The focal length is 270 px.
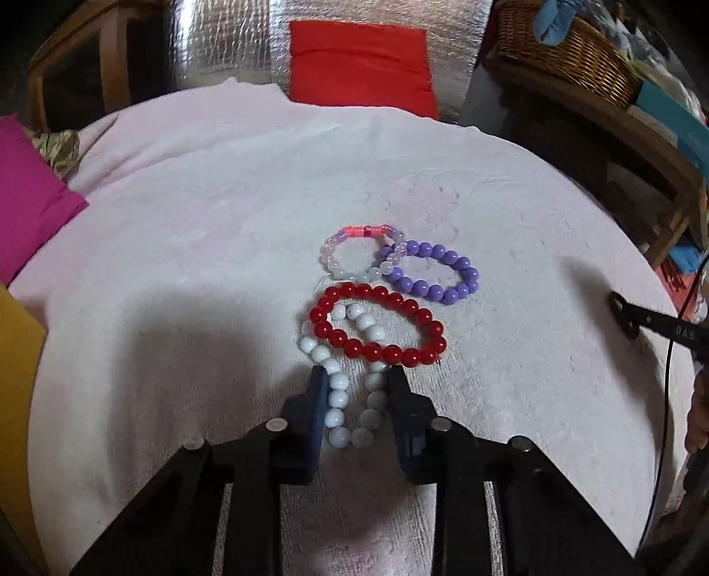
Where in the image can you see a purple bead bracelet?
(432, 273)

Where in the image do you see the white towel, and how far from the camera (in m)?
(200, 266), 0.154 m

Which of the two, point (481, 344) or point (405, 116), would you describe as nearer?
point (481, 344)

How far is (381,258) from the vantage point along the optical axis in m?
0.172

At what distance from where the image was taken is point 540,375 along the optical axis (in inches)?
5.07

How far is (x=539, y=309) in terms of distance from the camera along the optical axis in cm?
15.9

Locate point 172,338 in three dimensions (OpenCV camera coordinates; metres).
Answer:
(-0.098, 0.018, 0.123)

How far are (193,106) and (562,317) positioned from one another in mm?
564

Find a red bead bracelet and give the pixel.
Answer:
[377,326]

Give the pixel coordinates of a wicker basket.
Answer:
(567, 58)

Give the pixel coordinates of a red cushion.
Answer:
[359, 67]

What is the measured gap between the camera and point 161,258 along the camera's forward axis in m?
0.155

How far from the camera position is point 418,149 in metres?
0.315

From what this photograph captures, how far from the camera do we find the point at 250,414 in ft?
0.352

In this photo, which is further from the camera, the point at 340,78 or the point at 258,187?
the point at 340,78

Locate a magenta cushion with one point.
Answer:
(27, 200)

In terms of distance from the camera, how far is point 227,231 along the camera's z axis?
0.578ft

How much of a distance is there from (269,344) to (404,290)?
0.081 m

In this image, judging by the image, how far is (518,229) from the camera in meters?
0.218

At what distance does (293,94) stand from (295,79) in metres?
0.050

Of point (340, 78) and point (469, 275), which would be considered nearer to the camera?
point (469, 275)

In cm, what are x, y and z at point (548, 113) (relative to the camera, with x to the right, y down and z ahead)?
(70.9, -69.8, 61.0)

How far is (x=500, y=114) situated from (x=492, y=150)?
697mm
